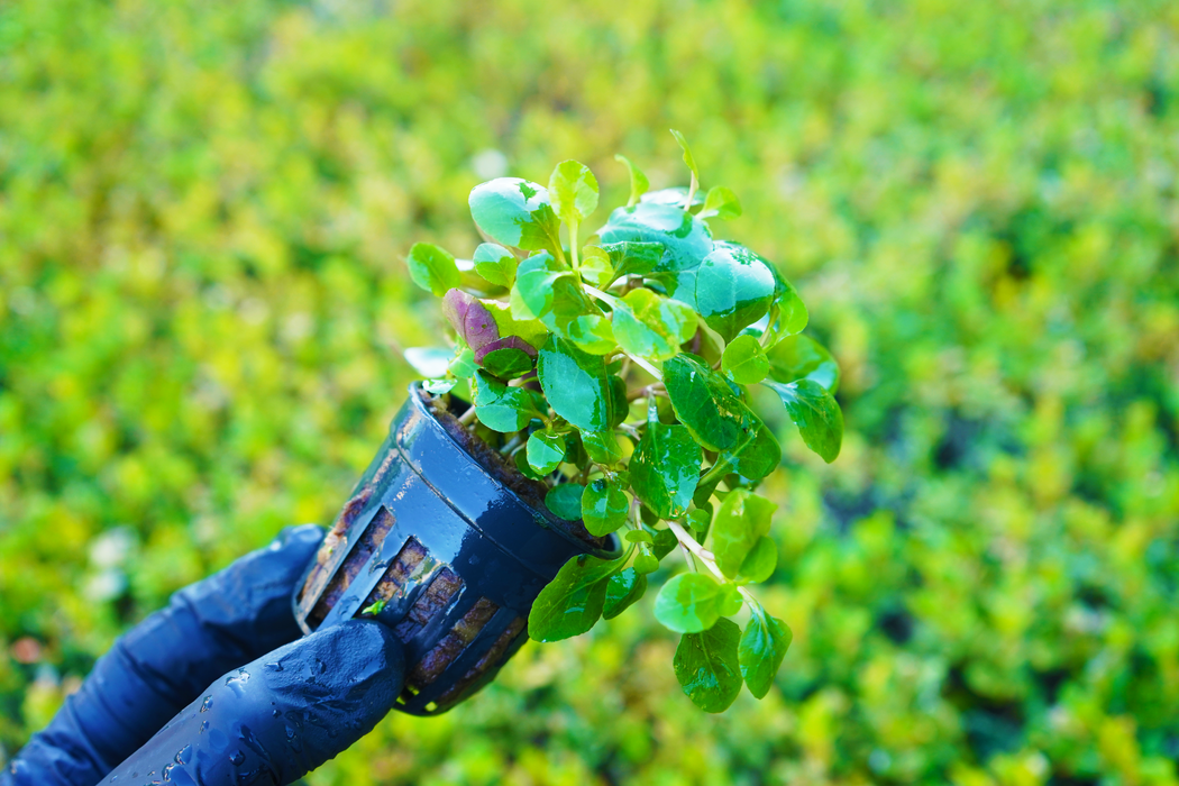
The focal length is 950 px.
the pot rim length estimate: 5.2 centimeters.
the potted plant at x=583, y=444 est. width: 10.1 centimeters.
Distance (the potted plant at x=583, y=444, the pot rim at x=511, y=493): 1.7 centimeters.
